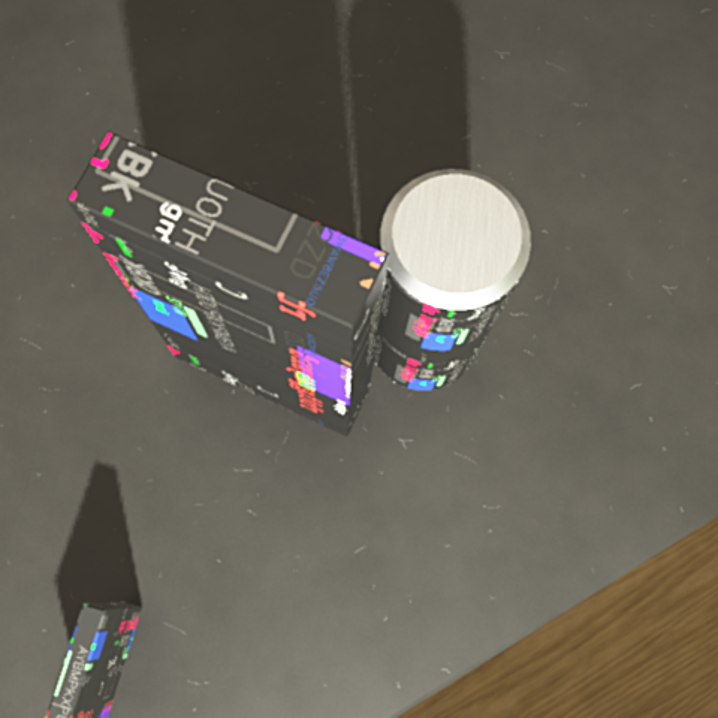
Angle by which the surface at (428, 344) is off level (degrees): 90°
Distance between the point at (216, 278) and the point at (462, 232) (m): 0.092 meters
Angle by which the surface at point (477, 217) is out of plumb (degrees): 90°
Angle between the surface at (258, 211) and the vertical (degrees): 90°
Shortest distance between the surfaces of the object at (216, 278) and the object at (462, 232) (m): 0.010 meters
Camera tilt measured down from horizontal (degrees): 75°
